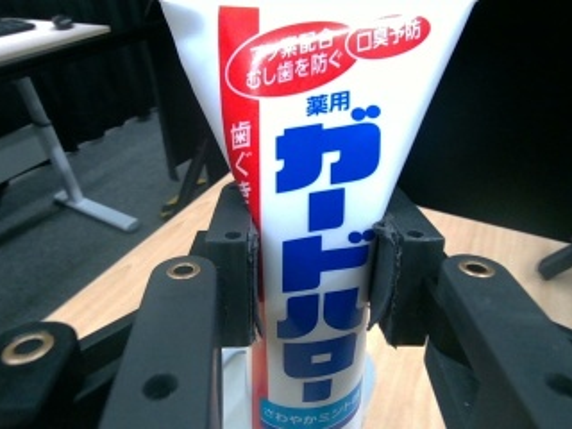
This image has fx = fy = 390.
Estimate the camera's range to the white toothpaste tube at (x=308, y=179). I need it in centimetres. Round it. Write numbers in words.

Eight centimetres

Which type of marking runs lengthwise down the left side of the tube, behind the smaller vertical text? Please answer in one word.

Stripe

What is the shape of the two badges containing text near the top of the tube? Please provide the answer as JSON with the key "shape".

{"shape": "oval"}

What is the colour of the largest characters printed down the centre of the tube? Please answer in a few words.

Bright blue

